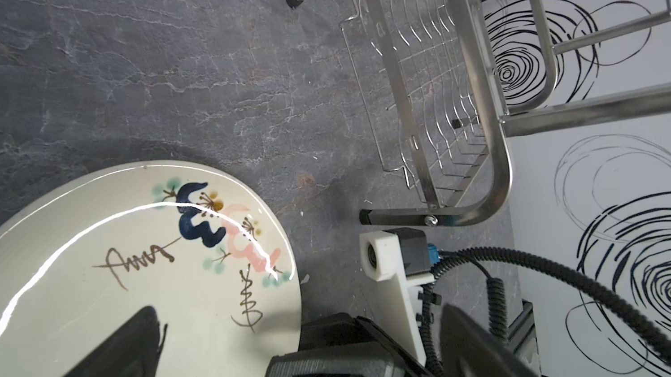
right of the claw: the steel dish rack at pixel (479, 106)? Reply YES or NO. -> YES.
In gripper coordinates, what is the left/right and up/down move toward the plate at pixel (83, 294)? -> Left 0.111 m, then down 0.045 m.
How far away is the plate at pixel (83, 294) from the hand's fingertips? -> 0.129 m.
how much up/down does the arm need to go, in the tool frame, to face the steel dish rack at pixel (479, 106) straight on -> Up 0.017 m.
